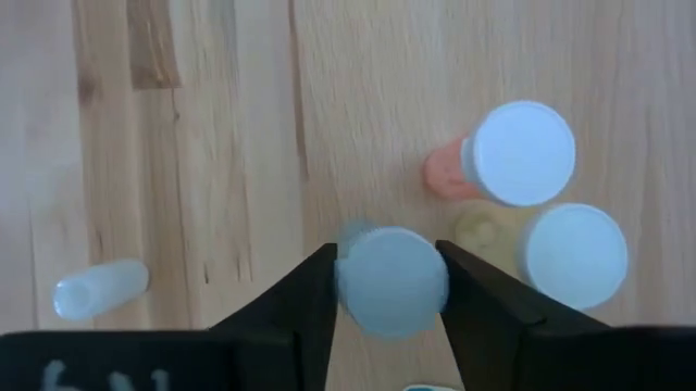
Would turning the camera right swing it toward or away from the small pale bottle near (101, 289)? away from
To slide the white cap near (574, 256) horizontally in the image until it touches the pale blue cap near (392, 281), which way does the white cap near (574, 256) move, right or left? left
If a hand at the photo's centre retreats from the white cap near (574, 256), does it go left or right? left
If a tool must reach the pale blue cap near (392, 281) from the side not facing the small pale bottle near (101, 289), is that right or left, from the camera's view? right
